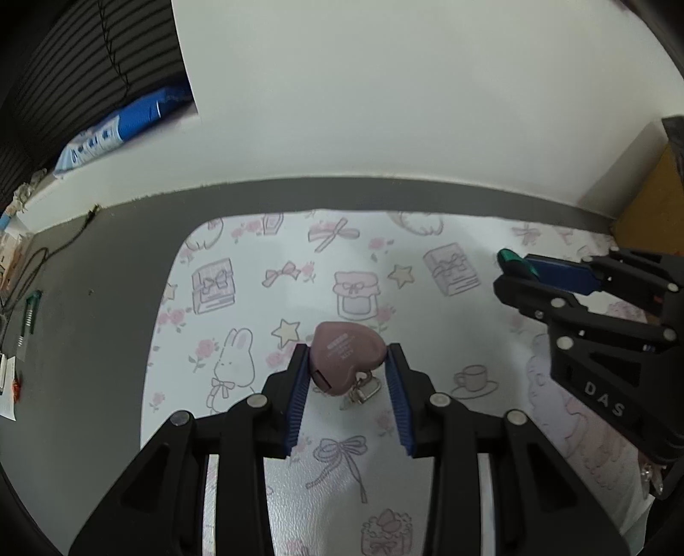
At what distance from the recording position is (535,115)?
6.28 inches

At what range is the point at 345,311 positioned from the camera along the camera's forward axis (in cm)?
17.4

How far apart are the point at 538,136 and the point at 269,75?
0.822 ft

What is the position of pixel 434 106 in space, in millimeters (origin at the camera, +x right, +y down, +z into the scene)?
(72, -147, 174)

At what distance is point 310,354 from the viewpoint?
110 mm

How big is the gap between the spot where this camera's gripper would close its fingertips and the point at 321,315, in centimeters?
4.7

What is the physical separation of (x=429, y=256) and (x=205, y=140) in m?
0.229

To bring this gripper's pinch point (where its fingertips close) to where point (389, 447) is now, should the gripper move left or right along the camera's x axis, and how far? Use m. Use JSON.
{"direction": "right", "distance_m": 0.024}

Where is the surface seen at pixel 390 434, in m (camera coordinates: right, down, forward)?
(0.025, 0.089, 0.136)

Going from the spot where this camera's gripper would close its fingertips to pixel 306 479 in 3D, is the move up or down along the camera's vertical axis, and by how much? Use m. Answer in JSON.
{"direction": "down", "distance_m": 0.080}

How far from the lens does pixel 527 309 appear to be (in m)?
0.112

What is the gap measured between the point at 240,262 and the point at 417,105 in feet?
0.635

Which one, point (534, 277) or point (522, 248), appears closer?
point (534, 277)

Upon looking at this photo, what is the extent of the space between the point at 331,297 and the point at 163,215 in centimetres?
21.0

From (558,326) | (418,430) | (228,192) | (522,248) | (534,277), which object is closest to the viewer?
(418,430)

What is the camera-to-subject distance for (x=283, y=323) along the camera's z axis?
17.0 cm

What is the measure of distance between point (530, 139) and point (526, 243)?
0.354 ft

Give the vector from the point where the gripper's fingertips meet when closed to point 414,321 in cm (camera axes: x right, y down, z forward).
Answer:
(4.5, -0.9, 4.1)

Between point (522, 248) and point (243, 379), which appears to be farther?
point (522, 248)

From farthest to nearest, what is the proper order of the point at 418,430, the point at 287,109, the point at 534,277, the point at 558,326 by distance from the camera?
the point at 287,109 → the point at 534,277 → the point at 558,326 → the point at 418,430

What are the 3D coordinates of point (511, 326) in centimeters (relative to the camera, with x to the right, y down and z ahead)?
(12.3, 3.2, 16.8)

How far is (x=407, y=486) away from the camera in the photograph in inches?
4.67

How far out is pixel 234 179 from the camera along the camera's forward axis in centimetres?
24.2

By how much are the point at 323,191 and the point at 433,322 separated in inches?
5.93

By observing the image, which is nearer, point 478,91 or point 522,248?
point 478,91

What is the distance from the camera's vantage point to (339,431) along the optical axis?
0.136 m

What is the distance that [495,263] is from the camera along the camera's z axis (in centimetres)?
19.6
